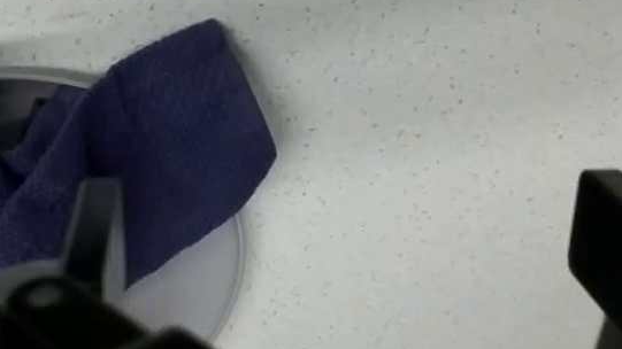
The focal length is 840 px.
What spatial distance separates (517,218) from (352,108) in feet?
0.520

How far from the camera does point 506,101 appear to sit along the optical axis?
507 mm

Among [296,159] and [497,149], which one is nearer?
[296,159]

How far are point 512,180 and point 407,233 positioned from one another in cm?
7.2

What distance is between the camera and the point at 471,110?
0.503 meters

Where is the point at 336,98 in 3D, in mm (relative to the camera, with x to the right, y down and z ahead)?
(13, -42, 465)

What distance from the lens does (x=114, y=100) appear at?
0.382 m

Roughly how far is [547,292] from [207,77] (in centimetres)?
33.0

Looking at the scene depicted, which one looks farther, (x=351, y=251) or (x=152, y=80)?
(x=351, y=251)

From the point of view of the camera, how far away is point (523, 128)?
0.524 m

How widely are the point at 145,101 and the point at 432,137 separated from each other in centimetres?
18.6

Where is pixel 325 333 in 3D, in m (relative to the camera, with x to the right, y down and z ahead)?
(0.008, 0.105, 0.572)

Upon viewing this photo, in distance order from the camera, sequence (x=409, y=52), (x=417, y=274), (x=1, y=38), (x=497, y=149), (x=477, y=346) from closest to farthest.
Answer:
(x=1, y=38), (x=409, y=52), (x=497, y=149), (x=417, y=274), (x=477, y=346)

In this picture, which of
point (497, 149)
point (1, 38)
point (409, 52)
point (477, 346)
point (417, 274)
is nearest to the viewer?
point (1, 38)

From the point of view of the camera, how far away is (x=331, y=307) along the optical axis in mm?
560

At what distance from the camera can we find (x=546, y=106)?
52.0 cm

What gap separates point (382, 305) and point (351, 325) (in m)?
0.024

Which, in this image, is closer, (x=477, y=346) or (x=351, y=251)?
(x=351, y=251)

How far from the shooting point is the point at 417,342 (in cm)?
60.8

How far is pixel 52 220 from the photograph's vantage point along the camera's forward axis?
13.48 inches

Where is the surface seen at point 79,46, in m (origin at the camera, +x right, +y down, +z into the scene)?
(-0.112, -0.062, 0.395)

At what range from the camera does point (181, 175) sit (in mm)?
418

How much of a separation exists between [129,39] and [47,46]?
40 millimetres
